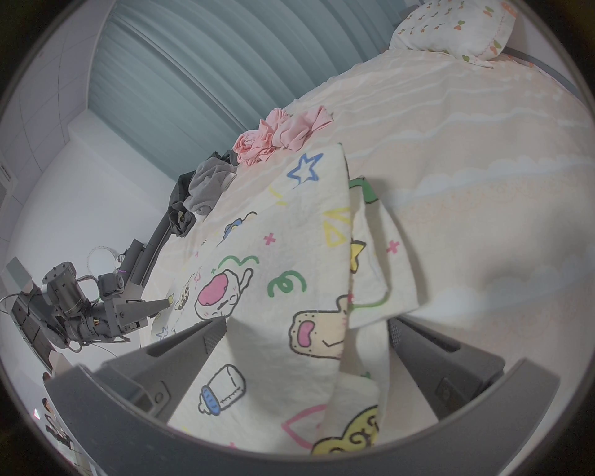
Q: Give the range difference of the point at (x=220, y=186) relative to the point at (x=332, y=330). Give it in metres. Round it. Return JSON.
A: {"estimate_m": 0.39}
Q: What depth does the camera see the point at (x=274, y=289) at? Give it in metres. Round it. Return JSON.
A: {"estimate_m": 0.08}
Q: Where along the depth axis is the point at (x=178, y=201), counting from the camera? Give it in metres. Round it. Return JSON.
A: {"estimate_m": 0.53}
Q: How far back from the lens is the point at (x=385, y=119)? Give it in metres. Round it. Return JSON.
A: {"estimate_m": 0.16}
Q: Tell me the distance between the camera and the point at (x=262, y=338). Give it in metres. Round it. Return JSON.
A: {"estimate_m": 0.08}
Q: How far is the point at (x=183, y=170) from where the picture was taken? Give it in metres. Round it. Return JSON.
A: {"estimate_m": 1.89}
